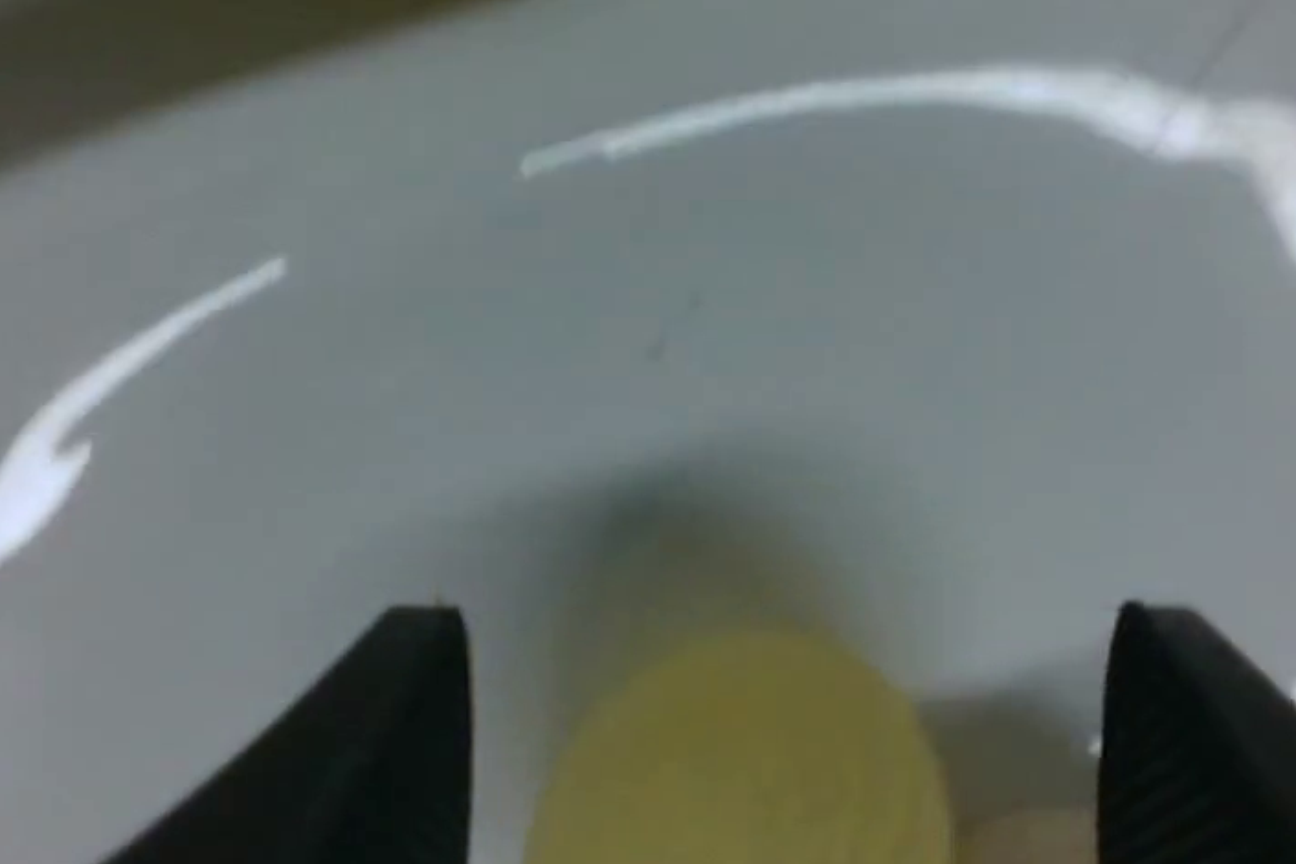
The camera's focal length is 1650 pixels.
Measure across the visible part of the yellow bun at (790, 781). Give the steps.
Actual span ~ 5.0 cm
Opposite edges: (549, 781), (946, 781)
Span in pixels = 946 - 549 = 397 px
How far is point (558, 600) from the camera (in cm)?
21.4
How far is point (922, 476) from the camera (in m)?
0.22
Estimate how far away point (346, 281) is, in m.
0.20
